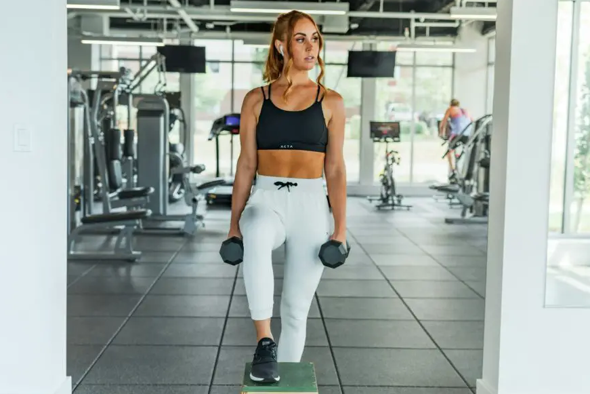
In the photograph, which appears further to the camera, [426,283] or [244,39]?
[244,39]

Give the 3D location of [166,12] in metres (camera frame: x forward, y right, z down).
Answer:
(12.53, -2.25, -3.23)

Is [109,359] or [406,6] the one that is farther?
[406,6]

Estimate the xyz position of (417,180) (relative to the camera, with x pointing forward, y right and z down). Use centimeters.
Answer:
(1622, 277, -37)

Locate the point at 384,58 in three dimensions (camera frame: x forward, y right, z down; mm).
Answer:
(12754, 1589, -2456)

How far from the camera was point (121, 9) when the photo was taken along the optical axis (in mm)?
11942

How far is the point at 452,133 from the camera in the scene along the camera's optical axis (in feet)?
42.3

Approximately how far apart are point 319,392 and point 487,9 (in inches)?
285

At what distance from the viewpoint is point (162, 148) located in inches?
361

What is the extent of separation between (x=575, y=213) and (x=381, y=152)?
1313cm

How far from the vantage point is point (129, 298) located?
528cm

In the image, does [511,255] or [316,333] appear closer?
[511,255]

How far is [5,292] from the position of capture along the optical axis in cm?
285

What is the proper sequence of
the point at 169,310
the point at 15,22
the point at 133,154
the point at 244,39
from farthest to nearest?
the point at 244,39 > the point at 133,154 > the point at 169,310 > the point at 15,22

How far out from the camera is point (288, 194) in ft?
7.86

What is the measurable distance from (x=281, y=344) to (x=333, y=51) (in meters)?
14.2

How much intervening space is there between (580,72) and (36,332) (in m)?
2.50

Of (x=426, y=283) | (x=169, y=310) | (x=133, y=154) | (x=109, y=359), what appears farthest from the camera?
(x=133, y=154)

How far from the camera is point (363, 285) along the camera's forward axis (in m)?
5.87

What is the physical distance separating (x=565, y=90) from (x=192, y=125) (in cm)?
1306

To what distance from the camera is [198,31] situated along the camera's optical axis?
1541 centimetres

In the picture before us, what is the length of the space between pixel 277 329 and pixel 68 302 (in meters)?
1.66

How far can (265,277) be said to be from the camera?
2.33 meters
